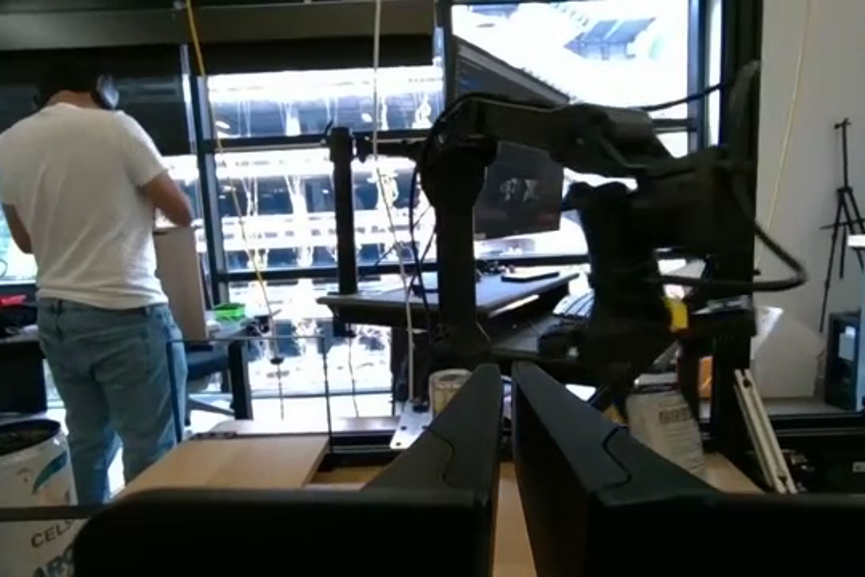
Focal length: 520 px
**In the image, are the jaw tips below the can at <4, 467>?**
no

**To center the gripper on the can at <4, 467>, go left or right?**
left

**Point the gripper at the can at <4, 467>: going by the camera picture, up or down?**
down

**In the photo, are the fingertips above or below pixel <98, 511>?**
above

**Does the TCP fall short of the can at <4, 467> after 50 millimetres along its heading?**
yes

